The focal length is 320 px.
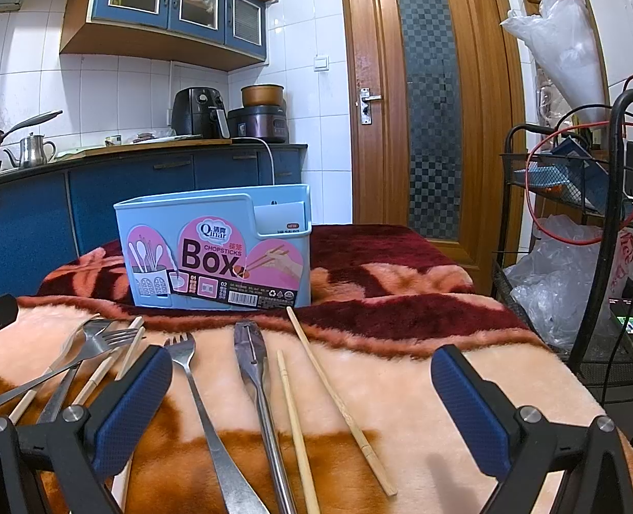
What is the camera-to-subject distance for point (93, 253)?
44.2 centimetres

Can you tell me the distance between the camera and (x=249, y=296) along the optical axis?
27.9cm

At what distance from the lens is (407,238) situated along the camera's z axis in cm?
49.8

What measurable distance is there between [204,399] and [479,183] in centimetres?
145.4

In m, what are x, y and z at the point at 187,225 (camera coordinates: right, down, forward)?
(-0.112, -0.028, 0.256)

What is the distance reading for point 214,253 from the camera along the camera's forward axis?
10.41 inches

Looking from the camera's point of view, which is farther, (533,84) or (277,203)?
(533,84)

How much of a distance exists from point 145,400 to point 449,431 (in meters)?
0.14

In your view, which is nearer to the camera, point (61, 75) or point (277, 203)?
point (277, 203)

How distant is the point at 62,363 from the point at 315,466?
20.2cm

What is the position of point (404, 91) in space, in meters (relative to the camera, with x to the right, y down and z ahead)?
(0.413, -0.758, 1.269)

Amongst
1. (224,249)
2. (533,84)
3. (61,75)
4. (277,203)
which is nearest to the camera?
(224,249)

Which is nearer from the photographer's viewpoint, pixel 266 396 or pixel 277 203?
pixel 266 396

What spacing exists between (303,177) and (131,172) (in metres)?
1.05

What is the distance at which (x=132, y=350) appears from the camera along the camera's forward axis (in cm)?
20.2

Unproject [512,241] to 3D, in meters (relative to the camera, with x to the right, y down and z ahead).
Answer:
(0.933, -0.075, 1.294)

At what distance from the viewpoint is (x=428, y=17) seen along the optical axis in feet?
3.63

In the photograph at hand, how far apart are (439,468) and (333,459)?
51mm

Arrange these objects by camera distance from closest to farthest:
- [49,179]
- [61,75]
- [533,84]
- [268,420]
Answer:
1. [268,420]
2. [49,179]
3. [61,75]
4. [533,84]

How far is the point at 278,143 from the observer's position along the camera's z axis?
155.4 cm

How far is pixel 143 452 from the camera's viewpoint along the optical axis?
0.12 meters

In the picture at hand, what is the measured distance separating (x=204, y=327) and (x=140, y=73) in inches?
59.38

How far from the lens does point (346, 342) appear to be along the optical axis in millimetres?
226
